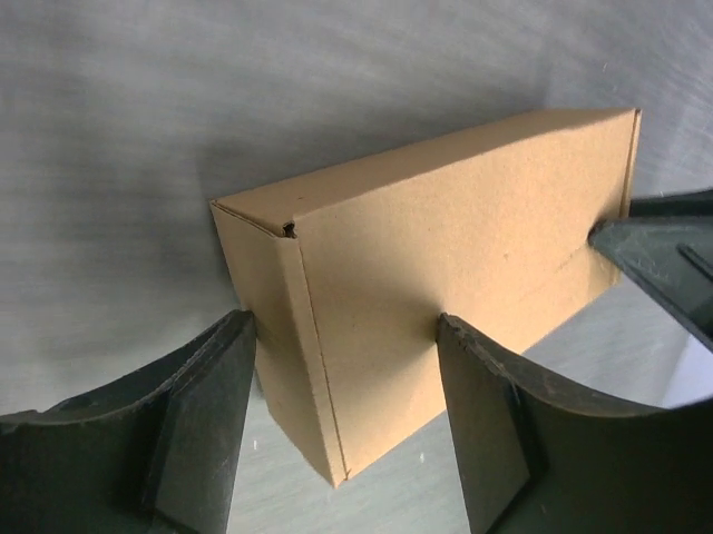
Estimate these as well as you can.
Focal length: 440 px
### From the camera, how far is point (x=339, y=305) (centimeters)? Roughly is fine.
Point (x=339, y=305) is at a depth of 12 cm.

### Let me know how far beyond point (x=234, y=349) point (x=627, y=269) sits along the viewing direction. In centimeters, please. Roughly is fine.
How much farther point (x=627, y=269) is than point (x=234, y=349) from the camera: 8 cm.

### Report the point-to-point distance between point (x=234, y=349) and point (x=422, y=372). In centimeters, please. Roughly is fine.
Point (x=422, y=372) lies at a distance from point (x=234, y=349) of about 7 cm.

